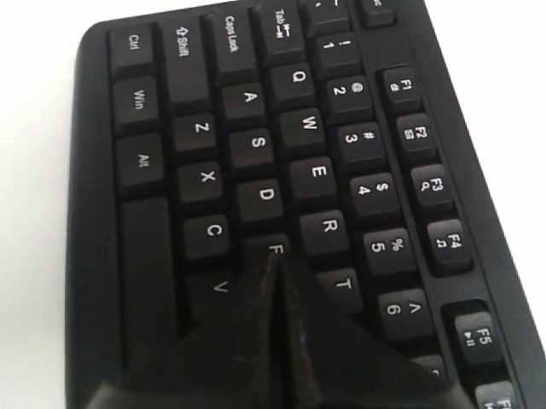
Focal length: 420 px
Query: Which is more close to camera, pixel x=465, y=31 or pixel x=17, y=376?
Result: Pixel x=17, y=376
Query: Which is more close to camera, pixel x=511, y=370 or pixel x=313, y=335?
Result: Pixel x=313, y=335
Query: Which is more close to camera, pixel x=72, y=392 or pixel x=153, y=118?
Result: Pixel x=72, y=392
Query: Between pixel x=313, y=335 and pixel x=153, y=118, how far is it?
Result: 106 mm
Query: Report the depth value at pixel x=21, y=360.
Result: 143 mm
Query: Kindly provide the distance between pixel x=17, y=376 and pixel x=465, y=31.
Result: 217 mm
